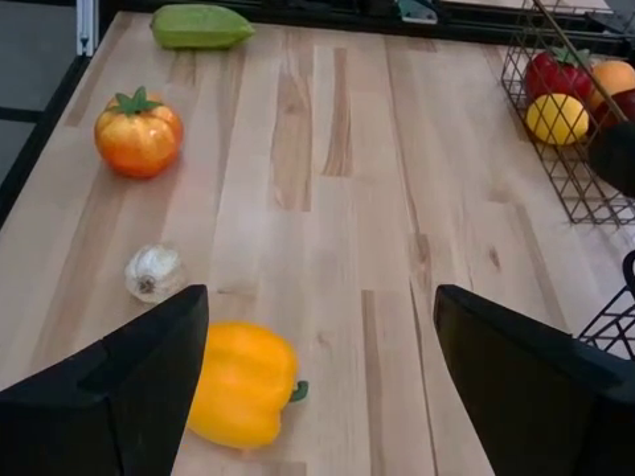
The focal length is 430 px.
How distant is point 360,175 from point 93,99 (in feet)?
1.019

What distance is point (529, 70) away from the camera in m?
0.522

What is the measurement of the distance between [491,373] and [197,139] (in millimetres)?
422

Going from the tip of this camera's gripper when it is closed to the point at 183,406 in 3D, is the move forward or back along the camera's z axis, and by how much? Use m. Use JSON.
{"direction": "back", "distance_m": 0.022}

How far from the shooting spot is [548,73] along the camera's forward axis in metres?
0.504

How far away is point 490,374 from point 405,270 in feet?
1.007

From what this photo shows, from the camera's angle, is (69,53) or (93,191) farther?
(69,53)

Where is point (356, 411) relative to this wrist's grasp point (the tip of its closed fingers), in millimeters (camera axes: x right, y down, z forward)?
(24, 108, 205)

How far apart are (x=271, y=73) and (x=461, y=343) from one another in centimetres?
50.0

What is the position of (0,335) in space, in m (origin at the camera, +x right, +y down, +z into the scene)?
(-0.239, 0.074, 0.311)

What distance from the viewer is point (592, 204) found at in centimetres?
46.5

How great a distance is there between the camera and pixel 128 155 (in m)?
0.376

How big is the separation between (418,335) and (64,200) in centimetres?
33.8

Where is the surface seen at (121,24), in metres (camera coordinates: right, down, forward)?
(-0.264, -0.287, 0.561)

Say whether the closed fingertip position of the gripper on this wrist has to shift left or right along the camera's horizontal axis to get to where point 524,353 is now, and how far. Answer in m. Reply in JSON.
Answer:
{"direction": "right", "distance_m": 0.031}

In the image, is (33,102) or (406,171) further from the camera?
(33,102)

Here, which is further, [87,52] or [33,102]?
[33,102]

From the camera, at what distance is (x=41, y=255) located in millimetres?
352

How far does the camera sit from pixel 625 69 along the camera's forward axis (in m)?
0.516

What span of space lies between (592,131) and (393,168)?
0.242 meters

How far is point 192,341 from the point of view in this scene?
0.300 feet

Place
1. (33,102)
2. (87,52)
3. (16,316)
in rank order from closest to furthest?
1. (16,316)
2. (87,52)
3. (33,102)

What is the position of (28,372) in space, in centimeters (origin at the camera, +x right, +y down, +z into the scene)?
(-20.9, 9.7, 29.9)

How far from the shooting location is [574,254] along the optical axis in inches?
16.68

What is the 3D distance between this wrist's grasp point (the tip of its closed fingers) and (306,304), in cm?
25.2

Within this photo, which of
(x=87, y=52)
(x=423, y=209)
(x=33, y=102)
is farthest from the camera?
(x=33, y=102)

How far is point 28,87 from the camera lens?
1711mm
